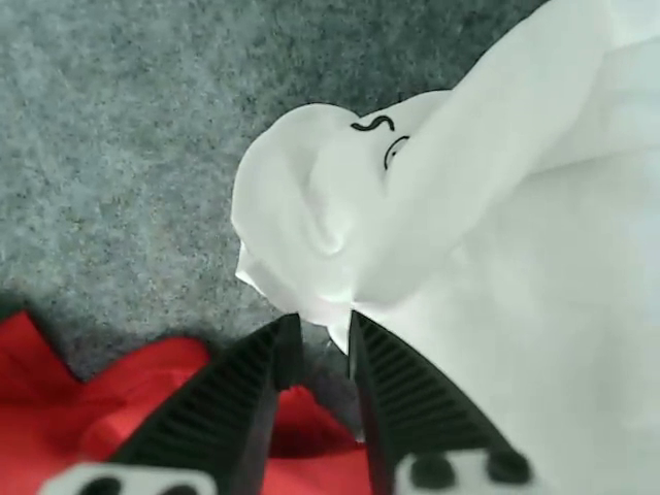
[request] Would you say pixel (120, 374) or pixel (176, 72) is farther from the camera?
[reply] pixel (120, 374)
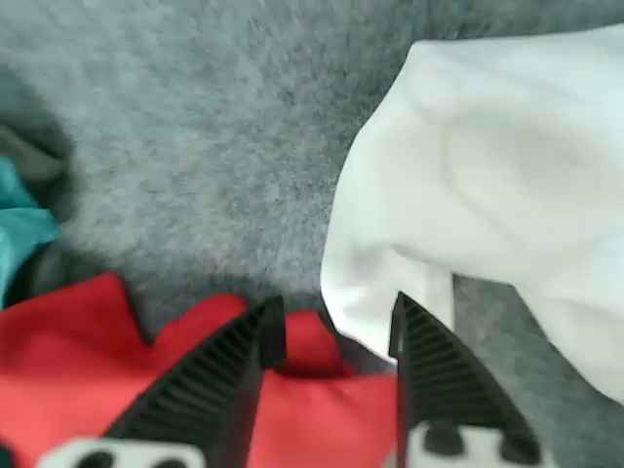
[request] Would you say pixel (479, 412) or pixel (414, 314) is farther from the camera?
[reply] pixel (414, 314)
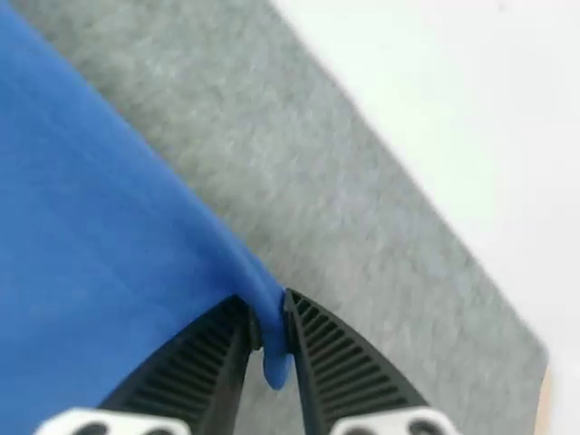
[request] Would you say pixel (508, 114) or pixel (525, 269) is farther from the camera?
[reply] pixel (525, 269)
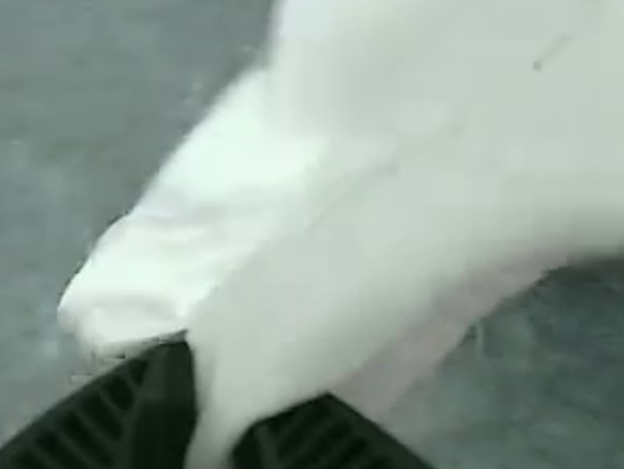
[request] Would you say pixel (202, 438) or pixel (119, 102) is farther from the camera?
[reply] pixel (119, 102)
